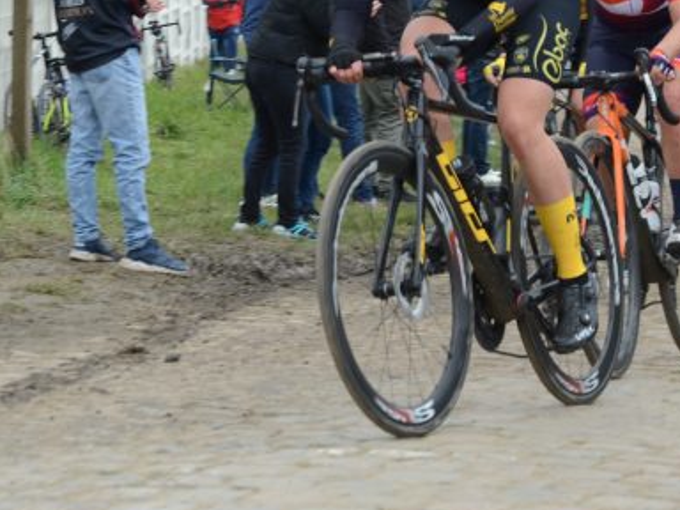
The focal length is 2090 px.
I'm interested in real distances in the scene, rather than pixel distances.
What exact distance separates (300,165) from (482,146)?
1333 millimetres

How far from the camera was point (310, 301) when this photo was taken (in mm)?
11477

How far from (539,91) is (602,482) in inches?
66.2

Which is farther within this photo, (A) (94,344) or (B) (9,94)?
(B) (9,94)

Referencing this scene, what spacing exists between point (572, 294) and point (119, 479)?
6.89ft

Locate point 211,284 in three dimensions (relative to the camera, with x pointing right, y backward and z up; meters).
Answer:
(-0.74, -12.00, -0.17)

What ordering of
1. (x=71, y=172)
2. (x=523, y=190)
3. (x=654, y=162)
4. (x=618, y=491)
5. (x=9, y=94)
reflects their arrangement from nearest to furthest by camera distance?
1. (x=618, y=491)
2. (x=523, y=190)
3. (x=654, y=162)
4. (x=71, y=172)
5. (x=9, y=94)

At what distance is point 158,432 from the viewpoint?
24.6ft

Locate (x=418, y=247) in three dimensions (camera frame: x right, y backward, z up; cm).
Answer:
(27, -724, 3)

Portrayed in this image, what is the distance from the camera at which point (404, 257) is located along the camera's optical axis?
7.21 metres

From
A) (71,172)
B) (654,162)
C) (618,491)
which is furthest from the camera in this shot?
(71,172)

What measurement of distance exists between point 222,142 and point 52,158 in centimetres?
458

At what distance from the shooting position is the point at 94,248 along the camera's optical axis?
12.3 meters

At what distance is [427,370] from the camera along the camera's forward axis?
729 centimetres

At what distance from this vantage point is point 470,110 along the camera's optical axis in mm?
7389

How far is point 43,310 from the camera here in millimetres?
10698

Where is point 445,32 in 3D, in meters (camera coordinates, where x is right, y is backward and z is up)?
(0.39, -7.68, 0.82)

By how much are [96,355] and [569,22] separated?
9.79 feet

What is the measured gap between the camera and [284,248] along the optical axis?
13.5 metres

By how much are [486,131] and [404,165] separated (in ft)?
24.9

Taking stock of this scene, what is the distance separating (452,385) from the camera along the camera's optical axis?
7.38 meters

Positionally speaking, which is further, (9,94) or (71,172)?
(9,94)

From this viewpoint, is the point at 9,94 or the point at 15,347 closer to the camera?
the point at 15,347
